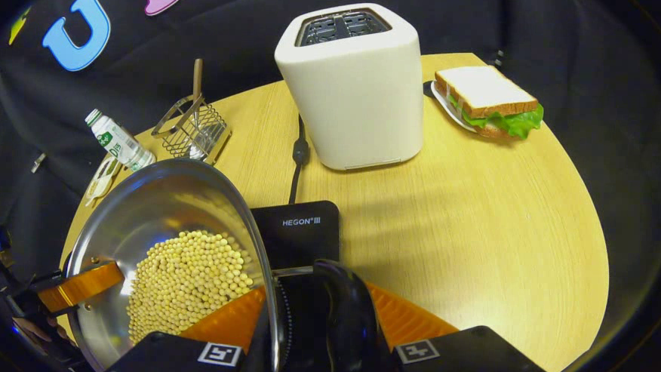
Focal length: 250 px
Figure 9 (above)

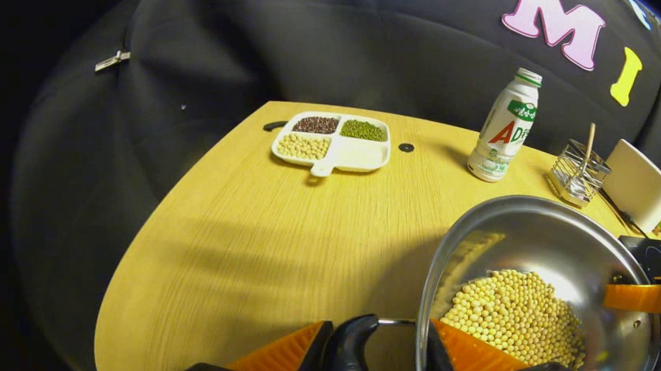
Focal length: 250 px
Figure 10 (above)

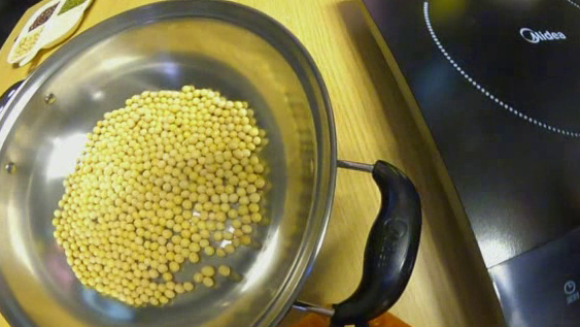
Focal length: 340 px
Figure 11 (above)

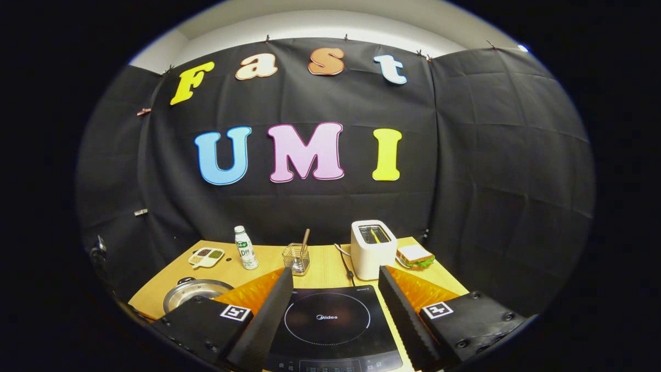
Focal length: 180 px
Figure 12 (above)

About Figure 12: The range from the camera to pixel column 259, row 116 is 806 mm.
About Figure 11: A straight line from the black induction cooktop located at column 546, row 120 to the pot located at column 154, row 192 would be 271 mm long.
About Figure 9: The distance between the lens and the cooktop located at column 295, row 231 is 205 mm.
